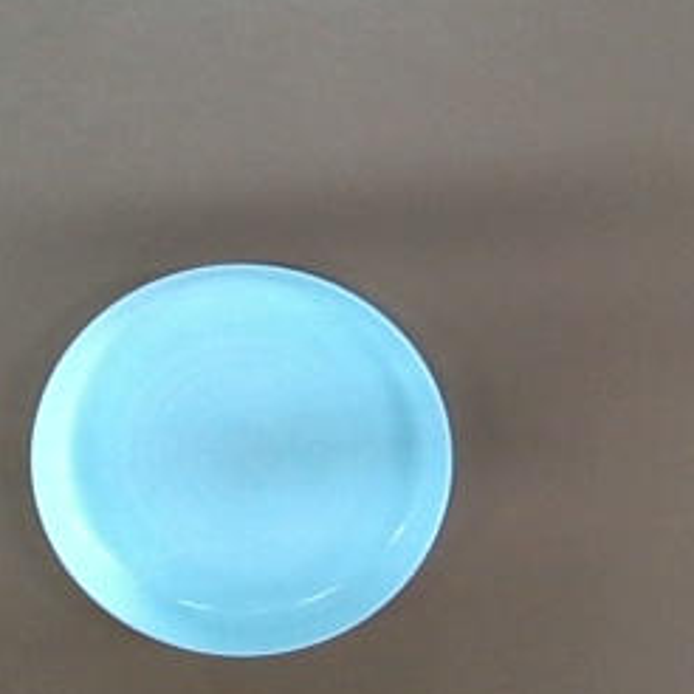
If I'm looking through this camera, how far away is the light blue plate seen at (241, 435)?
(A) 0.496 m
(B) 0.706 m
(A) 0.496 m
Is the light blue plate seen at (241, 435) more than 0.1 m wide, edge to edge?
(A) No
(B) Yes
(B) Yes
